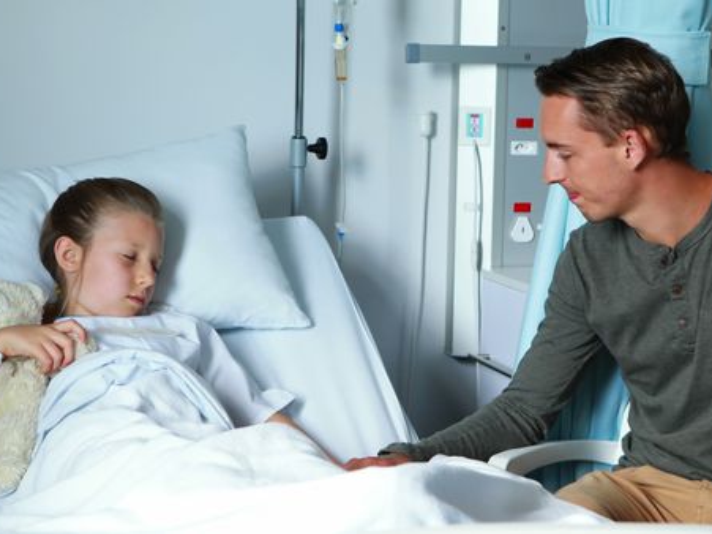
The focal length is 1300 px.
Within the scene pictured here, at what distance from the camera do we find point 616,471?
2029 mm

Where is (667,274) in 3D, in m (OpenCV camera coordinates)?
(0.46, 0.01, 1.92)

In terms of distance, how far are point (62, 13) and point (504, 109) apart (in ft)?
3.33

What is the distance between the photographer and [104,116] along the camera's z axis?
2.83 m

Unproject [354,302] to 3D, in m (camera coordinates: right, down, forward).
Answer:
(0.00, 0.07, 2.64)

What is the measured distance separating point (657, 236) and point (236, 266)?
33.6 inches

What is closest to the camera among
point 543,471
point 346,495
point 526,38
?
point 346,495

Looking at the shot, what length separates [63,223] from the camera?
88.7 inches

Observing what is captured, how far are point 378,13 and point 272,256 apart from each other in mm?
794

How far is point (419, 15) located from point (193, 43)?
552 mm

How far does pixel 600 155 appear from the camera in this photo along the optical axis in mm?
1935

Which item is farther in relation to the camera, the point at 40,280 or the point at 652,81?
the point at 40,280

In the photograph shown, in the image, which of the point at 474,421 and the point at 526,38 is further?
the point at 526,38

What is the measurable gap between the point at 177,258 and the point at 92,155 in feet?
1.71

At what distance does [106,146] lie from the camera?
2.84 metres

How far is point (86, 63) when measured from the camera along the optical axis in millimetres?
2797

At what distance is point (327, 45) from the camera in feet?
9.84

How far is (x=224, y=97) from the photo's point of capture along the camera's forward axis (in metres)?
2.92

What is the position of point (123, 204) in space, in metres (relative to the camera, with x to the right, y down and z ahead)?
(-0.40, -0.11, 2.26)

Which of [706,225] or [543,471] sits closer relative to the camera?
[706,225]

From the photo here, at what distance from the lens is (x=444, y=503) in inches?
56.6

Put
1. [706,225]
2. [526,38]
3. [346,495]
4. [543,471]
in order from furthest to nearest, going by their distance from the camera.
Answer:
[526,38] → [543,471] → [706,225] → [346,495]

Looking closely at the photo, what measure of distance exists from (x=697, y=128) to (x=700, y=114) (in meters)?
0.02
